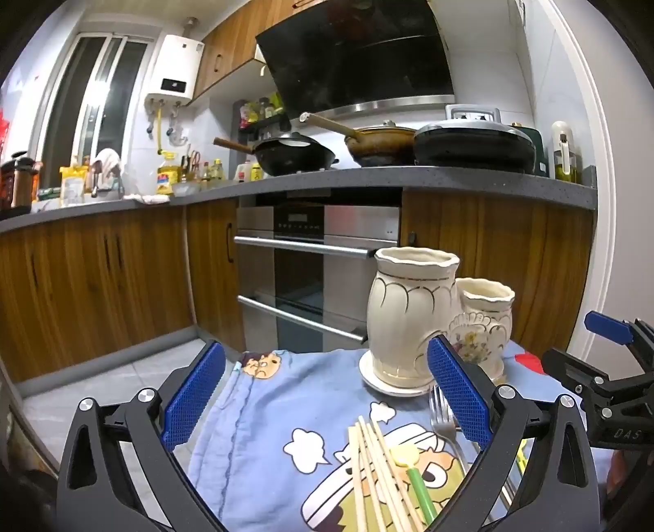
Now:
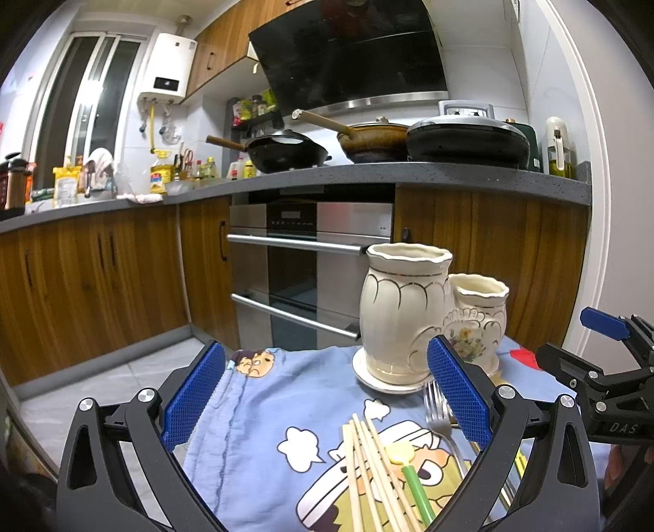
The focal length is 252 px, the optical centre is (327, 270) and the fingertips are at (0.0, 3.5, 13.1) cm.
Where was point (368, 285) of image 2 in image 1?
[375, 288]
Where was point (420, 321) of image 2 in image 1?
[427, 325]
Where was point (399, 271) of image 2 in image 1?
[407, 275]
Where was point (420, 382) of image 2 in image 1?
[426, 386]
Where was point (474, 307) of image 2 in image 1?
[480, 311]
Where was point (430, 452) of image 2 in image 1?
[434, 455]
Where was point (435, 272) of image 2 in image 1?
[442, 276]
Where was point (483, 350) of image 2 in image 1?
[488, 355]
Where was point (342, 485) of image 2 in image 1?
[347, 487]
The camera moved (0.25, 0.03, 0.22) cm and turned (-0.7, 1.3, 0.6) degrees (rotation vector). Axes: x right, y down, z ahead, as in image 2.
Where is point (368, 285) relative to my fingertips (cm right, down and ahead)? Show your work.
Match in image 1: (375, 288)
Lens distortion: small
With the camera's turn undone = (375, 288) rotated by (0.7, -1.3, -0.6) degrees = (369, 284)
Parallax in x = 369 - 368 = 1 px, too small to triangulate
Estimated depth ~ 23.8 cm
Right of the camera = (x - centre x) * depth / focal length = (368 - 327) * 23.8 / 252 = 3.9 cm
Down from the camera = (y - centre y) * depth / focal length = (285 - 270) * 23.8 / 252 = 1.4 cm
Offset = (right, down, depth) - fingertips = (3.9, 1.4, 23.8) - (0.0, 3.5, 13.1) = (3.9, -2.1, 10.7) cm
Would closing now pinch that exact spot? no
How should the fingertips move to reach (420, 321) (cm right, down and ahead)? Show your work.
Match in image 1: (427, 325)
Lens distortion: small
With the camera's turn undone = (427, 325) rotated by (0.7, -1.3, -0.6) degrees = (421, 320)
Parallax in x = 421 - 420 = 1 px, too small to triangulate
Estimated depth ~ 20.7 cm
Right of the camera ~ 8.2 cm
Down from the camera ~ 4.5 cm
Offset = (right, down, depth) - fingertips = (8.2, 4.5, 20.7) - (0.0, 3.5, 13.1) = (8.2, 1.0, 7.6) cm
Would closing now pinch that exact spot? no
